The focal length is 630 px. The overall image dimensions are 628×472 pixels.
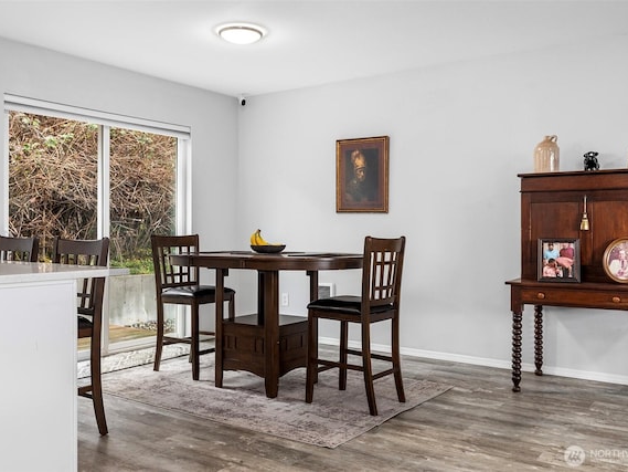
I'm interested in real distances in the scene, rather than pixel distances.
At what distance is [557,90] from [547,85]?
0.25 ft

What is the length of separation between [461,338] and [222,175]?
2.63m

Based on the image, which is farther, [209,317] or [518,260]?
[209,317]

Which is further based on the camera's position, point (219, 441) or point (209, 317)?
point (209, 317)

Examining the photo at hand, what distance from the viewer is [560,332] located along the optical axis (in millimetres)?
4262

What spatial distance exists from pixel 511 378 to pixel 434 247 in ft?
3.79

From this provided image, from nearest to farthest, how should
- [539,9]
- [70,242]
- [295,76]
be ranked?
[70,242] < [539,9] < [295,76]

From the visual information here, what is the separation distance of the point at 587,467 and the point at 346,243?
299 centimetres

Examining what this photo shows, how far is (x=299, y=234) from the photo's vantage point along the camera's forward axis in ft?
18.3

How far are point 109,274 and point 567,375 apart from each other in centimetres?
324

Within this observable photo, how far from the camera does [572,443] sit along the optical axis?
9.46 feet

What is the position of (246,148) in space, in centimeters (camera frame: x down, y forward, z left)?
(-82, 594, 64)

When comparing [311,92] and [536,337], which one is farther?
[311,92]

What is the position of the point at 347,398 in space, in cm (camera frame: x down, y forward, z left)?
(94, 363, -19)

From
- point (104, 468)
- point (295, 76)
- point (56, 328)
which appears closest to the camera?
point (56, 328)

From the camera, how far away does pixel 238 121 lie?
599 centimetres

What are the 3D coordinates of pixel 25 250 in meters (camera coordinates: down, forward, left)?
(0.07, 3.27, 1.50)

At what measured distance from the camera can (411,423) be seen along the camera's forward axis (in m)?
3.17

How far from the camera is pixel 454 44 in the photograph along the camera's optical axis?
425 centimetres

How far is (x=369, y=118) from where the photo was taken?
16.9 ft

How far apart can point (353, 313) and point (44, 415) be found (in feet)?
5.45

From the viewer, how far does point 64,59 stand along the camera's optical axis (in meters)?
4.50

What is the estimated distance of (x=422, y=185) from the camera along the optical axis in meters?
4.89
